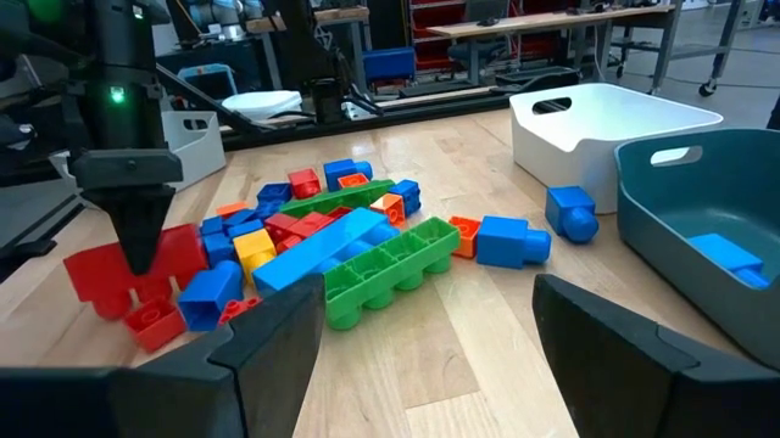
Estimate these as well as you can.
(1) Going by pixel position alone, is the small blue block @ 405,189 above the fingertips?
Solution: yes
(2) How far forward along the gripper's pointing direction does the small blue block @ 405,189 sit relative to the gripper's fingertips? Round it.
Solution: 31cm
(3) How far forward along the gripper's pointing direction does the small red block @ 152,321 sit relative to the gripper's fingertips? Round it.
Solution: 16cm
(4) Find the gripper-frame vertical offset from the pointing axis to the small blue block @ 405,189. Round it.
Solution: down by 6cm
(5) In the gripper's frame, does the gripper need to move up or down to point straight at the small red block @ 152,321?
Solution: down
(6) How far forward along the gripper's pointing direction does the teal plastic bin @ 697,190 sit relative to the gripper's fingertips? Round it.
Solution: 26cm
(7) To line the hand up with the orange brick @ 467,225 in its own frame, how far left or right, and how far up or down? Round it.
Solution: right by 6cm and down by 7cm
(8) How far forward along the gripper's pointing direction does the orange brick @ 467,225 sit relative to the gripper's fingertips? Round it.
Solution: 24cm
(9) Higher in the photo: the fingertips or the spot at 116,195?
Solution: the spot at 116,195
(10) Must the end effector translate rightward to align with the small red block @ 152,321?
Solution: no
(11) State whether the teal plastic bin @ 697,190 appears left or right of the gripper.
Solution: right
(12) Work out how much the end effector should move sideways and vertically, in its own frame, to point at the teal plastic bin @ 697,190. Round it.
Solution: right by 28cm and down by 4cm
